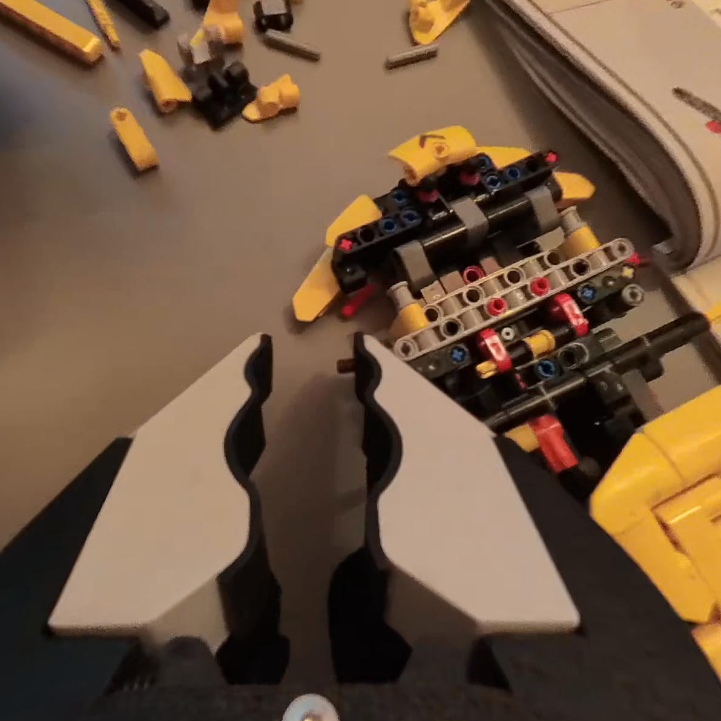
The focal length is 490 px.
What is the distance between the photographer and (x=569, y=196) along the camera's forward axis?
195 millimetres

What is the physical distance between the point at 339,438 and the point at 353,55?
159 millimetres

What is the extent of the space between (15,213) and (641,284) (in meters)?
0.235

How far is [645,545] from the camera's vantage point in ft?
0.343

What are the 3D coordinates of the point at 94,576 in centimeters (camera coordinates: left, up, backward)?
(3.8, -3.1, -6.4)

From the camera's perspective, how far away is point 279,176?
0.191 meters

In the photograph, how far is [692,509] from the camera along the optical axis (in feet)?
0.353

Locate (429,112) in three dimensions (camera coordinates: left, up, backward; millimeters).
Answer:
(-26, 99, -208)

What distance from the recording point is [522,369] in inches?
5.92

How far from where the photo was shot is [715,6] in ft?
0.752

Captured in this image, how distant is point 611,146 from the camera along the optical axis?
200mm

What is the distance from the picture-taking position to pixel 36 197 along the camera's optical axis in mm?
173

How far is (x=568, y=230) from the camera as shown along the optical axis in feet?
0.568

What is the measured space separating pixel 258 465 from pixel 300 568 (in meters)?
0.036

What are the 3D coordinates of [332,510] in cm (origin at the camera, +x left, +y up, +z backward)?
(1.0, -5.0, -15.8)
